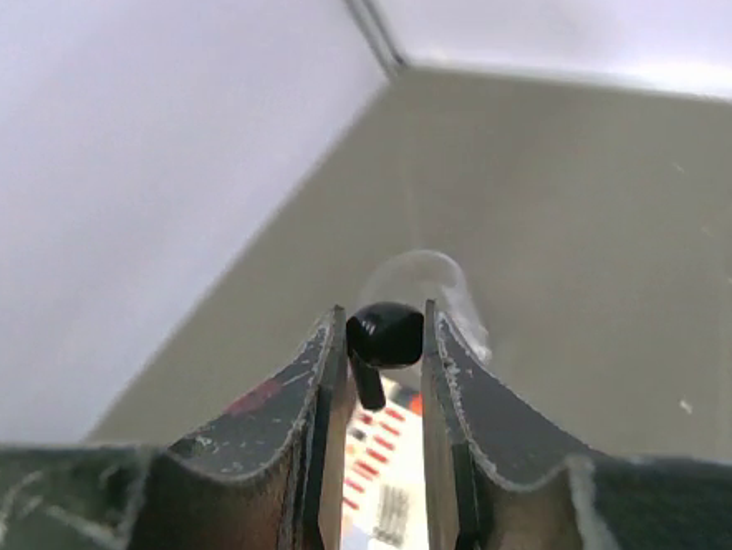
> Say how far the spot at pixel 553,93 is from the spot at pixel 613,373. I need it in mm. Just the number.
357
> How far apart are the spot at pixel 143,161 and the spot at pixel 68,383 in real space, point to point in mm? Just the number.
260
> Relative to the camera, is the spot at pixel 648,136 nearer than the spot at pixel 143,161?
yes
